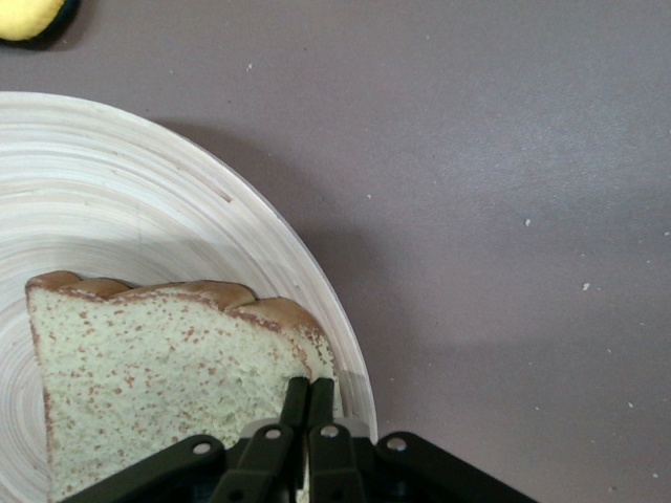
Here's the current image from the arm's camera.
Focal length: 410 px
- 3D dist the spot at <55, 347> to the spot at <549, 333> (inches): 9
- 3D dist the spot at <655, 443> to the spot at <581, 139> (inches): 6
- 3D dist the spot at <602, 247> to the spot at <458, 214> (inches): 3
